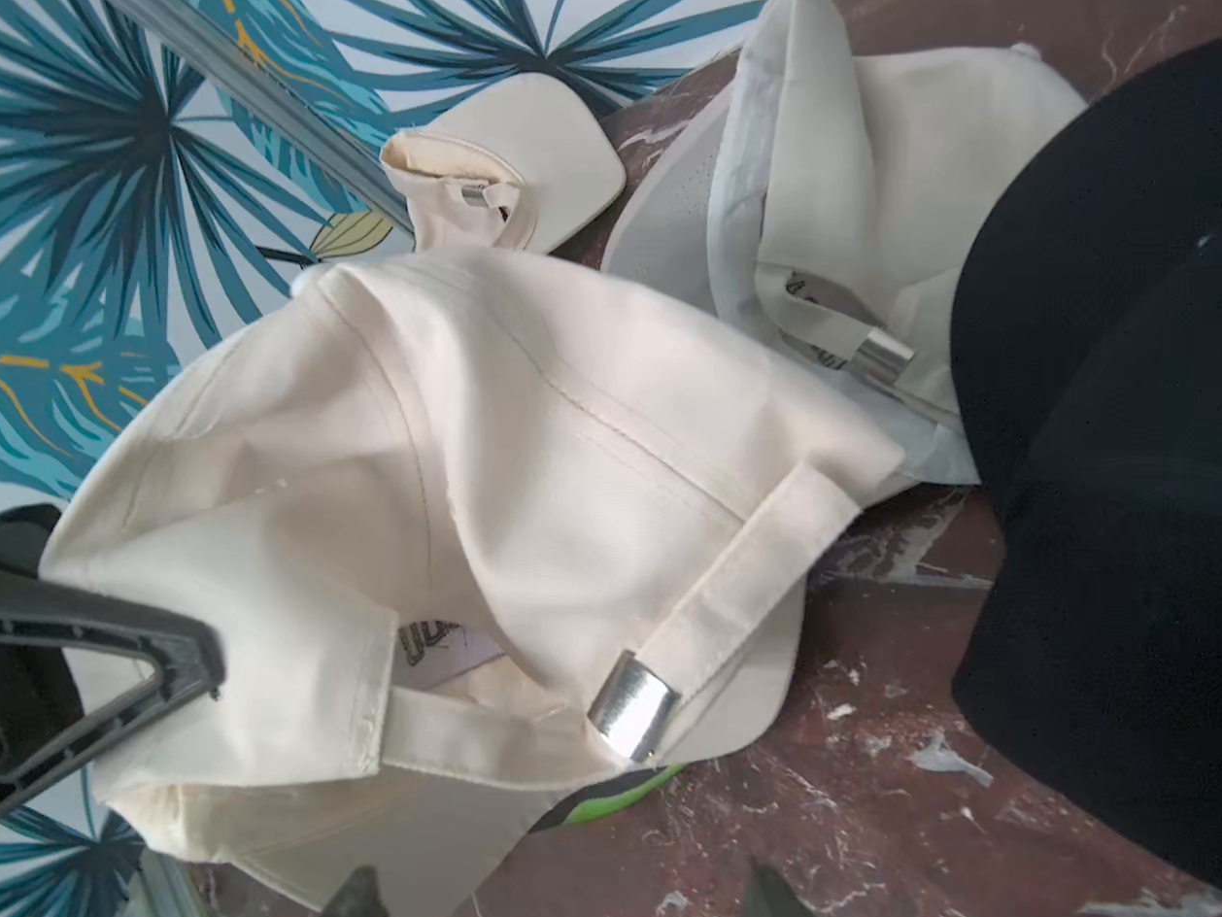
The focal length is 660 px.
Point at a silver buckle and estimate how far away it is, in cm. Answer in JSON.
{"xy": [633, 702], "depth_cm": 16.6}
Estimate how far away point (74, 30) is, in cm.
61.9
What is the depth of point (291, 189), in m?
0.761
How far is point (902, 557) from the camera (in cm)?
26.3
